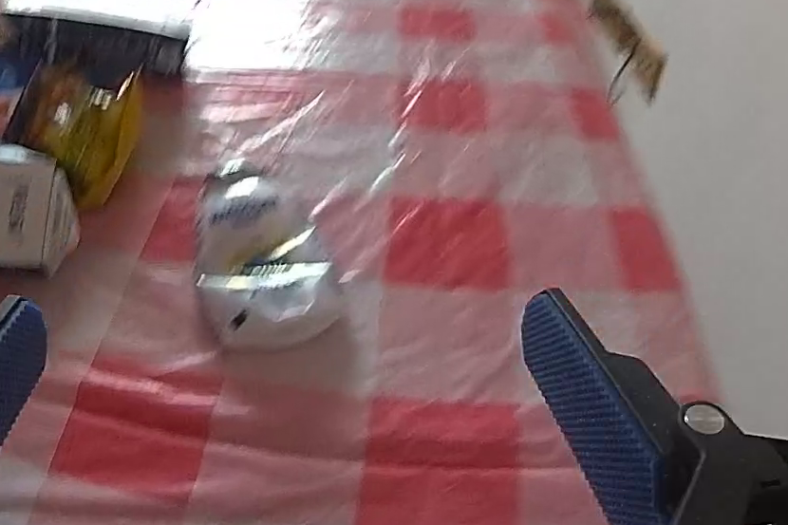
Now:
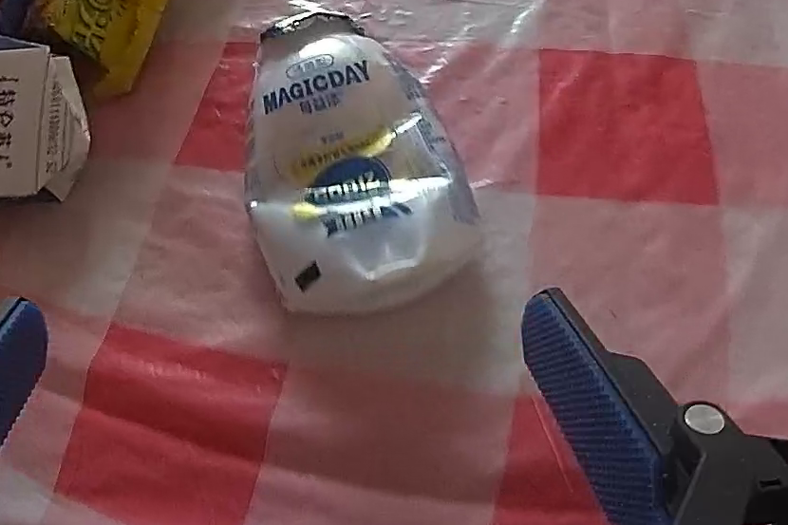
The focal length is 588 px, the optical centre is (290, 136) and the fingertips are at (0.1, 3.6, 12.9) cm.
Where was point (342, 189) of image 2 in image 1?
[262, 268]
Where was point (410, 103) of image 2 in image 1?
[305, 224]
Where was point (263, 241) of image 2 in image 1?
[206, 303]
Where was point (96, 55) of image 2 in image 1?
[82, 176]
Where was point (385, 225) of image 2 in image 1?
[288, 292]
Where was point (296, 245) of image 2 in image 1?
[231, 302]
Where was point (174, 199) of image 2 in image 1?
[140, 279]
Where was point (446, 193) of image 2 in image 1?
[326, 277]
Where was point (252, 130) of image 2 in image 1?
[199, 237]
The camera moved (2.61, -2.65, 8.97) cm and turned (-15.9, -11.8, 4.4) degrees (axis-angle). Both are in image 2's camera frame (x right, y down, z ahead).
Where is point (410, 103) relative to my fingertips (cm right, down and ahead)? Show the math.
In image 1: (305, 224)
Lens distortion: small
Without the rotation = (305, 224) rotated by (15.9, 11.8, -4.4) degrees = (430, 53)
Shift in y = 53 - 103 = -50 px
Pixels from centre = 53 - 136 = -83 px
Depth = (focal length * move down - pixels from centre * move ahead) / shift = (588 * (-2.65) - (-83) * 8.97) / (-50) = (-1558.2 - (-744.51)) / (-50) = -813.69 / (-50) = 16.3 cm
Right of the camera = (x - centre x) * depth / focal length = (410 - 290) * 16.3 / 588 = 3.3 cm
Down from the camera = (y - centre y) * depth / focal length = (103 - 136) * 16.3 / 588 = -0.9 cm
Offset = (right, down, depth) - fingertips = (3.3, -0.9, 16.3) - (0.1, 3.6, 12.9) = (3.2, -4.5, 3.4) cm
Is that point where the fingertips would close? no
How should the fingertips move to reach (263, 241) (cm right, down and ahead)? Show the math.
In image 1: (206, 303)
Lens distortion: small
Without the rotation = (206, 303) rotated by (15.9, 11.8, -4.4) degrees = (336, 136)
Shift in y = 136 - 241 = -105 px
Pixels from centre = 136 - 136 = 0 px
Depth = (focal length * move down - pixels from centre * move ahead) / shift = (588 * (-2.65) - 0 * 8.97) / (-105) = (-1558.2 - 0) / (-105) = -1558.2 / (-105) = 14.8 cm
Right of the camera = (x - centre x) * depth / focal length = (263 - 290) * 14.8 / 588 = -0.7 cm
Down from the camera = (y - centre y) * depth / focal length = (241 - 136) * 14.8 / 588 = 2.6 cm
Offset = (right, down, depth) - fingertips = (-0.7, 2.6, 14.8) - (0.1, 3.6, 12.9) = (-0.8, -1.0, 1.9) cm
Is that point where the fingertips would close? no
